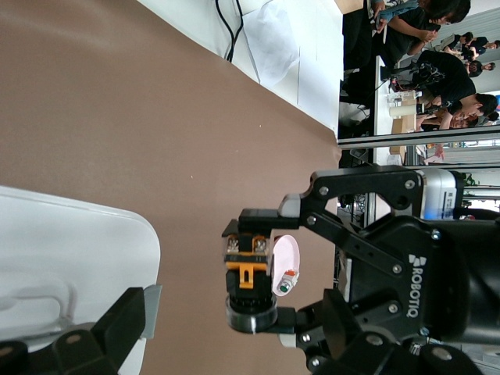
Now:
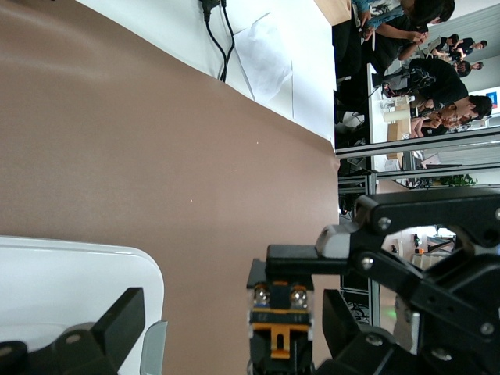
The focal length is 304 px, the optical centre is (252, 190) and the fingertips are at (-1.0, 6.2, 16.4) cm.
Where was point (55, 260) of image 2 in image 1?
[58, 215]
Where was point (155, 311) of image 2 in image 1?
[151, 274]
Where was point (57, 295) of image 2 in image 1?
[60, 249]
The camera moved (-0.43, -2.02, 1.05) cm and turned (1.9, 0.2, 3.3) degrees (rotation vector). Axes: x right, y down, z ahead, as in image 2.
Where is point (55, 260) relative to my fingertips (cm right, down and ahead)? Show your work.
In image 1: (58, 215)
Lens distortion: small
Corrected for the turn = (58, 215) rotated by (-1.9, -0.2, -3.3) degrees = (58, 236)
Shift in y = 236 - 260 = -24 px
Pixels from centre = 236 - 190 = 46 px
Depth = (focal length * move down - pixels from centre * move ahead) / shift = (304 * (-2.02) - 46 * 1.05) / (-24) = (-614.08 - 48.3) / (-24) = -662.38 / (-24) = 27.6 cm
Right of the camera: about -18.2 cm
Down from the camera: about 6.4 cm
From the fingertips = (right, down, depth) - fingertips = (-18.2, 6.4, 27.6) - (-1.0, 6.2, 16.4) = (-17.2, 0.2, 11.2) cm
Between the fingers? no
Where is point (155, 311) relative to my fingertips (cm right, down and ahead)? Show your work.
In image 1: (151, 274)
Lens distortion: small
Corrected for the turn = (151, 274) rotated by (-1.9, -0.2, -3.3) degrees = (154, 291)
Shift in y = 291 - 311 = -20 px
Pixels from centre = 291 - 190 = 101 px
Depth = (focal length * move down - pixels from centre * move ahead) / shift = (304 * (-2.02) - 101 * 1.05) / (-20) = (-614.08 - 106.05) / (-20) = -720.13 / (-20) = 36.0 cm
Right of the camera = (x - centre x) * depth / focal length = (155 - 252) * 36.0 / 304 = -11.5 cm
Down from the camera = (y - centre y) * depth / focal length = (311 - 190) * 36.0 / 304 = 14.3 cm
From the fingertips = (right, down, depth) - fingertips = (-11.5, 14.3, 36.0) - (-1.0, 6.2, 16.4) = (-10.5, 8.1, 19.6) cm
Between the fingers? no
